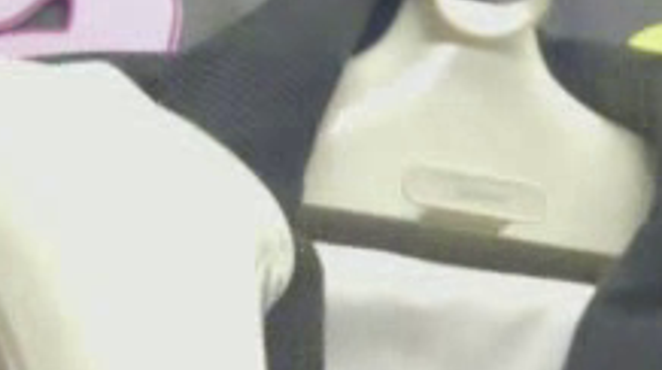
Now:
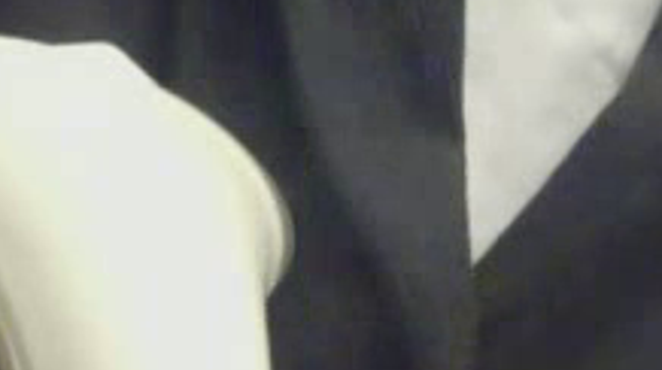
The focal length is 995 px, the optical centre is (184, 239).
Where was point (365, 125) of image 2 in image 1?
out of view
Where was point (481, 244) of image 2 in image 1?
out of view
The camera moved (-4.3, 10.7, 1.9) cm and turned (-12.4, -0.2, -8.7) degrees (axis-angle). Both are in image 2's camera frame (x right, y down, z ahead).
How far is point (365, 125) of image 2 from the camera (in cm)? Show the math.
In image 1: out of view, so can't triangulate
Depth ~ 22.8 cm
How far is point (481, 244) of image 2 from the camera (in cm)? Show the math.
In image 1: out of view, so can't triangulate
Depth ~ 23.8 cm
